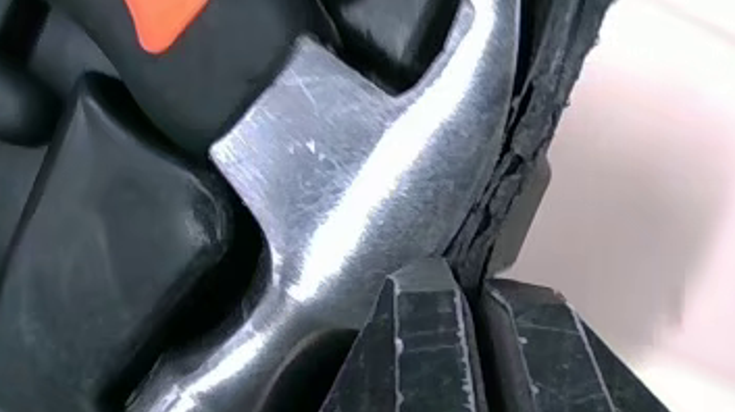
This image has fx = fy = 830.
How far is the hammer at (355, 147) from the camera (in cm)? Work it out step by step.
True size ~ 3.5 cm
Opposite edges: (271, 84), (460, 225)
Size in the image = sqrt((460 - 271)**2 + (225 - 84)**2) = 236 px
Distance = focal length * true size / size in the image = 830 * 3.5 / 236 = 12.3 cm
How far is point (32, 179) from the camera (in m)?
0.142
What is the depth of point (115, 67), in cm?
13.1
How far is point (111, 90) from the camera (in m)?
0.134
